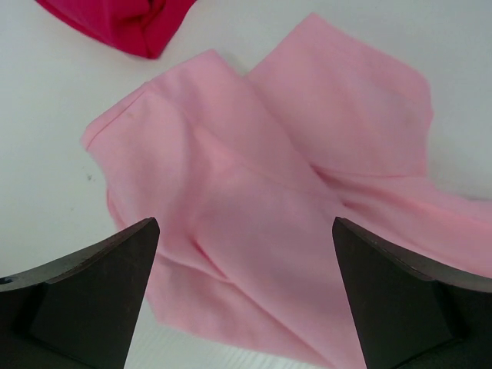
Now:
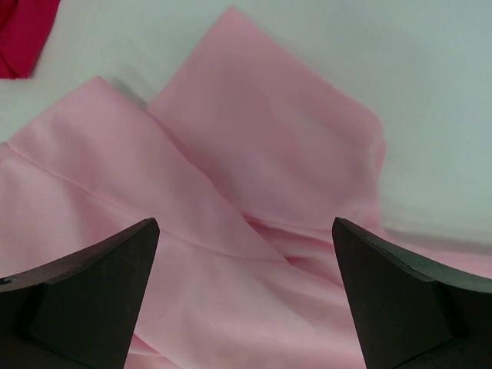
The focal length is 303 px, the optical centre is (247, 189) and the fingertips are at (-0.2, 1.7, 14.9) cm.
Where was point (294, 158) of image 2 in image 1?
[355, 118]
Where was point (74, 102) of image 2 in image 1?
[194, 65]
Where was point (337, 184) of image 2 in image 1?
[389, 139]
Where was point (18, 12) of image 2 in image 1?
[166, 8]
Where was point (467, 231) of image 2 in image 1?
out of view
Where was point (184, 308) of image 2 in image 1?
[253, 236]
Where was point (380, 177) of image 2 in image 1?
[429, 133]
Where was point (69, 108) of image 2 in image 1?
[191, 67]
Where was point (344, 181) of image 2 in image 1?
[396, 137]
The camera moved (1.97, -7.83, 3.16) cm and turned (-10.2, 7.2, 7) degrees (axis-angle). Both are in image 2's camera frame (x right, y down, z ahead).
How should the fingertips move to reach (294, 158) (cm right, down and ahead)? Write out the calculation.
Same point in image 1: (355, 118)
Lens distortion: small
Corrected for the turn = (355, 118) rotated by (10.2, -7.2, -7) degrees = (306, 51)
Disparity in y = 51 - 158 = -107 px
Pixels from centre = 51 - 189 = -138 px
Depth = (focal length · move down - pixels from centre · move ahead) / disparity = (303 · (-7.83) - (-138) · 3.16) / (-107) = (-2372.49 - (-436.08)) / (-107) = -1936.41 / (-107) = 18.1 cm
Right of the camera = (x - centre x) · depth / focal length = (294 - 247) · 18.1 / 303 = 2.8 cm
Down from the camera = (y - centre y) · depth / focal length = (158 - 189) · 18.1 / 303 = -1.9 cm
Offset = (right, down, depth) - fingertips = (2.8, -1.9, 18.1) - (-0.2, 1.7, 14.9) = (3.0, -3.6, 3.2) cm
Between the fingers? no
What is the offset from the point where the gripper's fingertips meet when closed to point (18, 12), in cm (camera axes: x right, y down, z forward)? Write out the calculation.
Same point in image 1: (166, 8)
Lens distortion: small
Corrected for the turn = (166, 8) rotated by (10.2, -7.2, -7) degrees = (79, -71)
Disparity in y = -71 - 12 = -83 px
Pixels from centre = -71 - 189 = -260 px
Depth = (focal length · move down - pixels from centre · move ahead) / disparity = (303 · (-7.83) - (-260) · 3.16) / (-83) = (-2372.49 - (-821.6)) / (-83) = -1550.89 / (-83) = 18.7 cm
Right of the camera ≈ -14.3 cm
Down from the camera ≈ -11.0 cm
Offset = (right, down, depth) - fingertips = (-14.3, -11.0, 18.7) - (-0.2, 1.7, 14.9) = (-14.1, -12.7, 3.8) cm
Between the fingers? no
